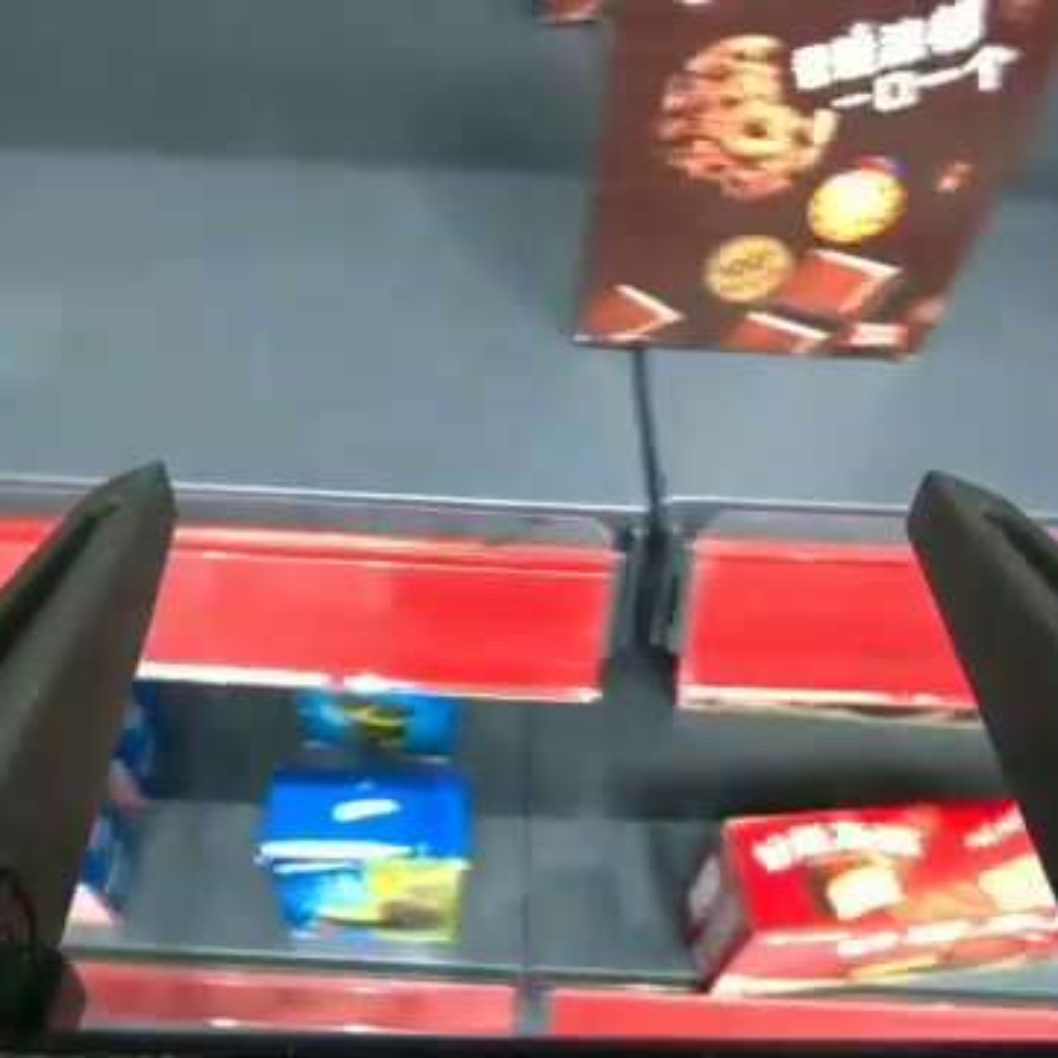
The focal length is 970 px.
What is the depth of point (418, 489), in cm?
21.9
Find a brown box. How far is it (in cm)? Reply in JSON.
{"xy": [815, 127], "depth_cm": 19.9}
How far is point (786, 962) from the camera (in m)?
0.476
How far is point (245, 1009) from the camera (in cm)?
54.0
